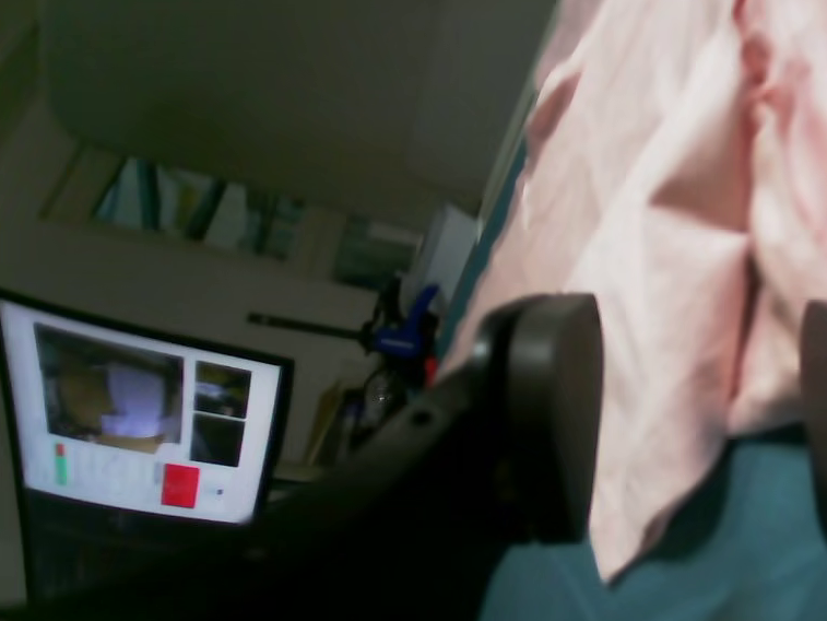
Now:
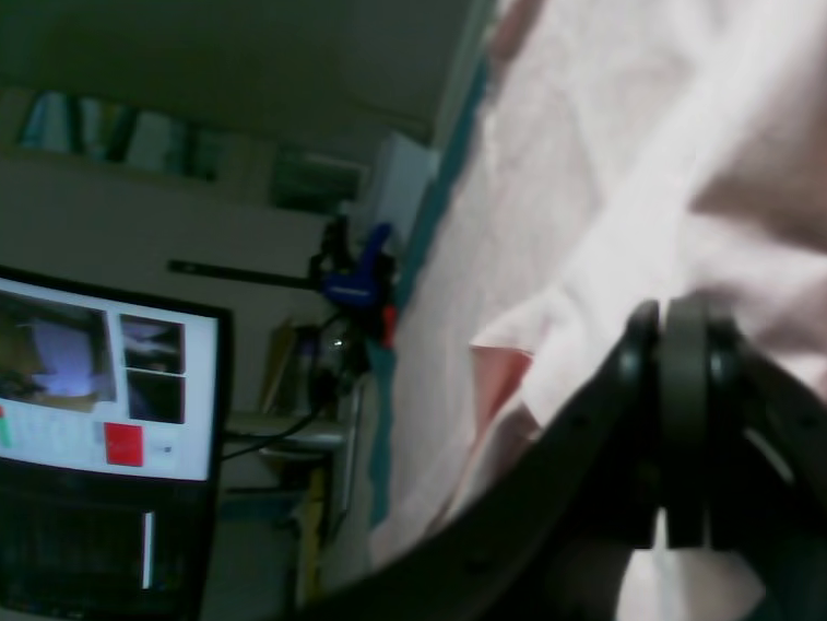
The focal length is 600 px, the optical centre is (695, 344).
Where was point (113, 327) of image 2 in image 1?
[188, 372]
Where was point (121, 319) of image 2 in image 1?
[197, 365]
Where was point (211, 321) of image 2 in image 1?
[276, 369]
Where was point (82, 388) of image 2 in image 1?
[149, 430]
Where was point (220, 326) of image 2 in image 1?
[282, 374]
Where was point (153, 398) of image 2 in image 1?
[214, 441]
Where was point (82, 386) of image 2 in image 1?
[150, 428]
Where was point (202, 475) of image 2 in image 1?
[247, 518]
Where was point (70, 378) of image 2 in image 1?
[139, 420]
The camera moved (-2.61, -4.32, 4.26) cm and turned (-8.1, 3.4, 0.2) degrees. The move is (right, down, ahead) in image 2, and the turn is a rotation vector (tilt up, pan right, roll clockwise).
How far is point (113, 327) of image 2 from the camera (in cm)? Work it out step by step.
In image 1: (188, 372)
Lens distortion: too large to triangulate
Depth by eye ≈ 64.3 cm
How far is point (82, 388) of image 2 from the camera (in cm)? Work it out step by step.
In image 1: (149, 430)
Lens distortion: too large to triangulate
Depth by eye ≈ 65.1 cm
